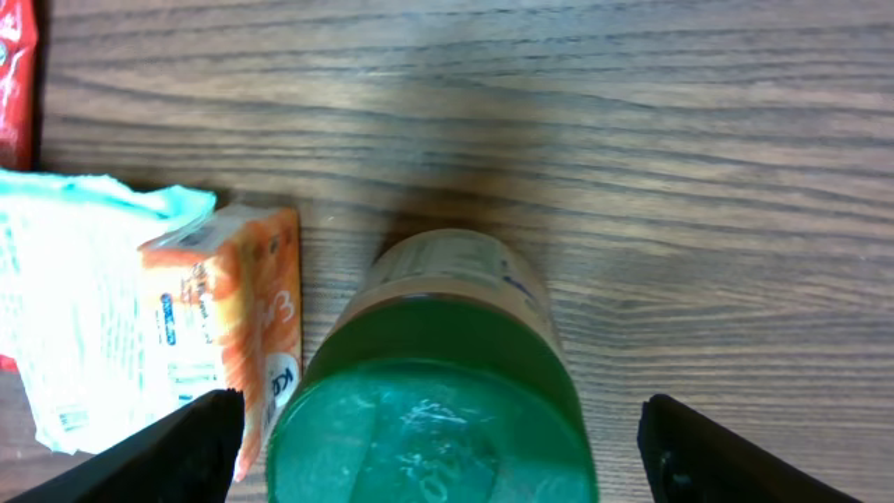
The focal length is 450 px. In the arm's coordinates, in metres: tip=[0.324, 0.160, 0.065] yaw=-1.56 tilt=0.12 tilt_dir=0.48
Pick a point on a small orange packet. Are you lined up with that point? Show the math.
Small orange packet: at (221, 271)
Going straight down, the gripper lands at: (442, 416)
Error right in the image ~ -0.058 m
Error up in the image ~ 0.021 m
Image right, in the arm's axes = (cos(yaw), sin(yaw)) = (cos(-1.56), sin(-1.56)) = (0.011, -1.000)
Image up, in the arm's axes = (-sin(yaw), cos(yaw)) = (1.000, 0.011)
Move = error right * image right + error up * image up = -0.058 * (0.011, -1.000) + 0.021 * (1.000, 0.011) = (0.020, 0.058) m
Target = tip + move = (0.324, 0.160) + (0.020, 0.058) = (0.344, 0.218) m
Distance to move = sqrt(0.020**2 + 0.058**2) = 0.061 m
Lined up (within 0.02 m)? 0.061 >= 0.02, so no
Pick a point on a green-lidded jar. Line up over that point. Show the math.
Green-lidded jar: at (429, 418)
Going straight down, the gripper lands at: (442, 416)
Error right in the image ~ -0.001 m
Error up in the image ~ 0.011 m
Image right, in the arm's axes = (cos(yaw), sin(yaw)) = (cos(-1.56), sin(-1.56)) = (0.011, -1.000)
Image up, in the arm's axes = (-sin(yaw), cos(yaw)) = (1.000, 0.011)
Move = error right * image right + error up * image up = -0.001 * (0.011, -1.000) + 0.011 * (1.000, 0.011) = (0.011, 0.001) m
Target = tip + move = (0.324, 0.160) + (0.011, 0.001) = (0.335, 0.161) m
Distance to move = sqrt(0.011**2 + 0.001**2) = 0.011 m
Lined up before moving (within 0.02 m)? 0.011 < 0.02, so yes
